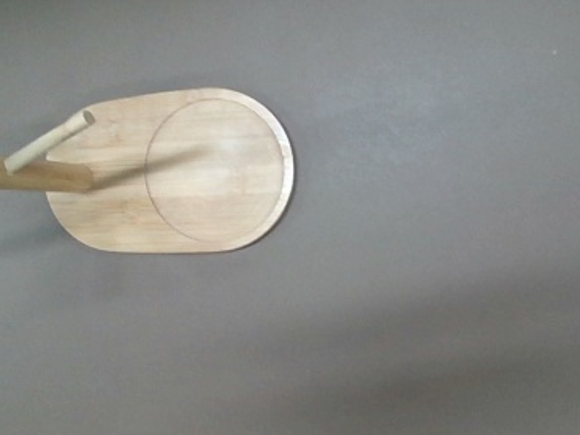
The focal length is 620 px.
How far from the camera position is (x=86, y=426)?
55.5cm

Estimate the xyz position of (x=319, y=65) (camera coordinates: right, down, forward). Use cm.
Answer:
(2.5, -12.5, 51.2)

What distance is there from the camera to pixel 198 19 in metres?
0.528

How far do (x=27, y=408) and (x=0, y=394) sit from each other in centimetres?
2.9

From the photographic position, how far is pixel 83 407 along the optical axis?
55.5cm

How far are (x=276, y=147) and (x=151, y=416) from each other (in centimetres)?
26.2

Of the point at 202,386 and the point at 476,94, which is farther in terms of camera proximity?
the point at 202,386

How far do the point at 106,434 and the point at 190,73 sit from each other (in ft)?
1.076

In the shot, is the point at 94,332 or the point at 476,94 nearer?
the point at 476,94

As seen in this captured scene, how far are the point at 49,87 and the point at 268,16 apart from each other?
7.95 inches

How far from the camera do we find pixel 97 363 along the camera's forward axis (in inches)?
21.72

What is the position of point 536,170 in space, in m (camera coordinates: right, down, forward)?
(0.198, -0.038, 0.485)

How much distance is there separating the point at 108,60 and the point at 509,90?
0.337 metres

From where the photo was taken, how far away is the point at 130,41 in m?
0.538

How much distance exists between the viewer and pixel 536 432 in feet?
1.606

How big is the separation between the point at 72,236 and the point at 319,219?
0.217 meters

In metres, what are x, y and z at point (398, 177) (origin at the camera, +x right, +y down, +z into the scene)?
(0.090, -0.032, 0.503)

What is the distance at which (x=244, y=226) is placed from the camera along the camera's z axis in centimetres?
51.8

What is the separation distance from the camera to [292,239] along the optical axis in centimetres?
51.9

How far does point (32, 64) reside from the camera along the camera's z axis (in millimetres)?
554

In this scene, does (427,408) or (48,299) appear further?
(48,299)
